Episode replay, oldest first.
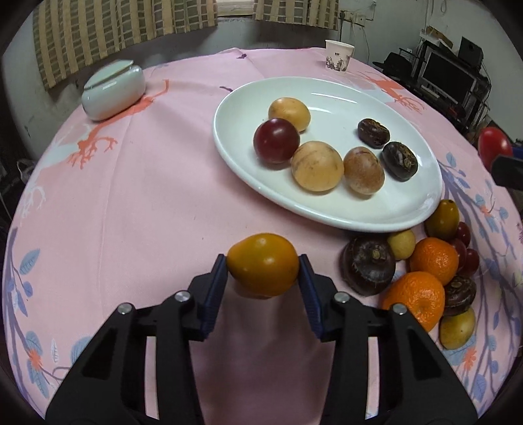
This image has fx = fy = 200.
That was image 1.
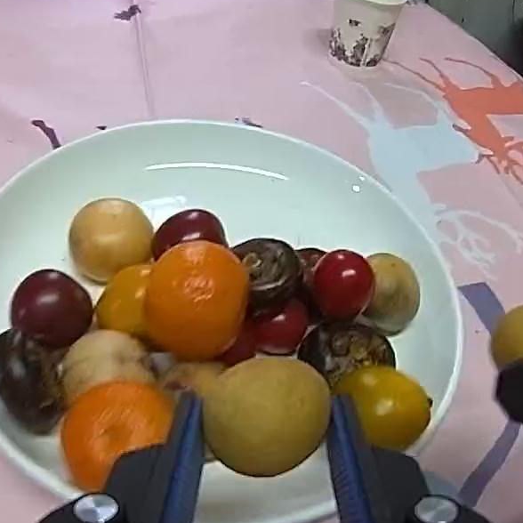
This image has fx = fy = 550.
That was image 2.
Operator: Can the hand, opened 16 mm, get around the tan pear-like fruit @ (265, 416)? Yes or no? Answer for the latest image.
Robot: no
